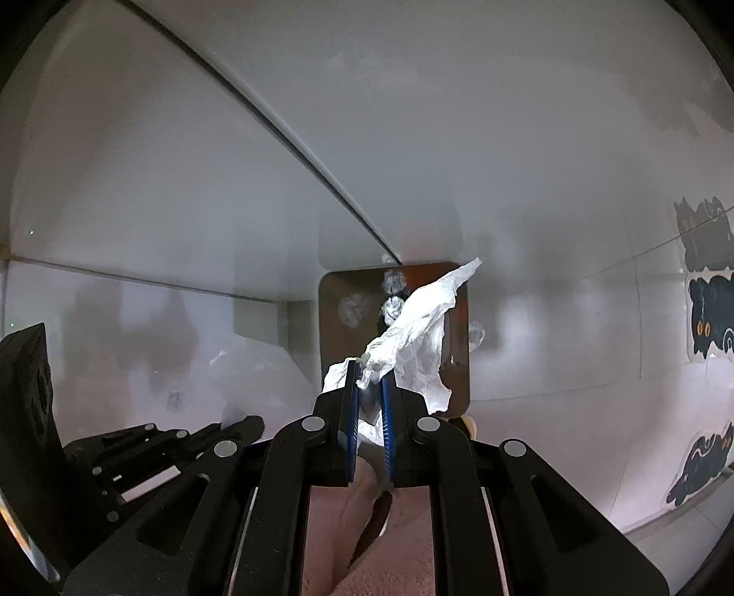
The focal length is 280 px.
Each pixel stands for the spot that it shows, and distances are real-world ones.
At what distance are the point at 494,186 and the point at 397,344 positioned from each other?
11.1 centimetres

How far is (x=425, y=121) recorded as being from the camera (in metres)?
0.095

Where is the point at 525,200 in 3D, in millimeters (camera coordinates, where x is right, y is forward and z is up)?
(109, 162, 69)

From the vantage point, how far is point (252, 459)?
68 millimetres

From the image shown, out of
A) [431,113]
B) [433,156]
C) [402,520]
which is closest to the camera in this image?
[431,113]

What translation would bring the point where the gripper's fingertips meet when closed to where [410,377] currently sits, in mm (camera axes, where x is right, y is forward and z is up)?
(21, 7, -1)

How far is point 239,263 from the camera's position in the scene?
12.30 inches

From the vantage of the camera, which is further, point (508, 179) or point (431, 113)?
point (508, 179)

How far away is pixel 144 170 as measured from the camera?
99mm

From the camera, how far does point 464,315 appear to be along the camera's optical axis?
322mm

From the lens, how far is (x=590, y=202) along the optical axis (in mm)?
149

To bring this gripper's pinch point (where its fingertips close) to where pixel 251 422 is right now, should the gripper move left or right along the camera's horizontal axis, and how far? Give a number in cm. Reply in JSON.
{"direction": "left", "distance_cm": 6.9}

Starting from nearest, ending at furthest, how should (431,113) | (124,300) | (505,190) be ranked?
(431,113) < (505,190) < (124,300)

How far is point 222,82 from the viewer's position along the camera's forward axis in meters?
0.063

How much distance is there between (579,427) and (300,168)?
32.22 inches

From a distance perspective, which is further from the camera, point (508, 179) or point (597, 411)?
point (597, 411)

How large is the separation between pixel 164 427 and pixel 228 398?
175 millimetres

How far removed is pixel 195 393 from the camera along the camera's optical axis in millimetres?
427

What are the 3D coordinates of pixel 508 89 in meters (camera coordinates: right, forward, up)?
(0.051, 0.069, 0.075)

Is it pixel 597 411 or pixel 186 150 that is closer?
pixel 186 150

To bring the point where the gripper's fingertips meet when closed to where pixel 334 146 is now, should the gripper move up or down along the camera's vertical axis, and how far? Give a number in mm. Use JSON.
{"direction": "up", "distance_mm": 106}

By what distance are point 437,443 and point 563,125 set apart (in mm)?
132

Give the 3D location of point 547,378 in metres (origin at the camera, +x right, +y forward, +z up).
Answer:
(0.444, 0.571, -0.190)

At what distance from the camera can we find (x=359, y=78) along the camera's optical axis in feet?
0.235

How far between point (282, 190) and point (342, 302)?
229 millimetres

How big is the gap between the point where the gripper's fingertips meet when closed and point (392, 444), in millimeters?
56
